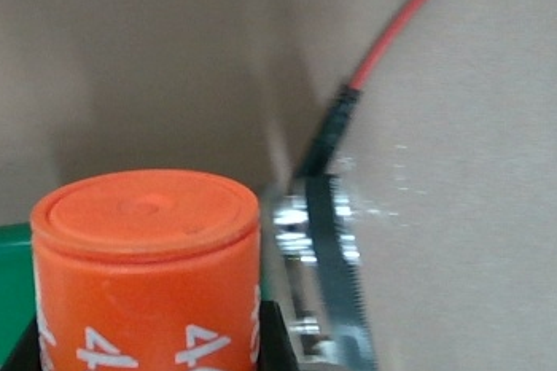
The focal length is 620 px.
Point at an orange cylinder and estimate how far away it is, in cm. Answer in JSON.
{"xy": [147, 253], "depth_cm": 10.8}
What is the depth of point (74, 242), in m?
0.111
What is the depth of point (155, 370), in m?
0.112
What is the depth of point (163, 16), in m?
0.250
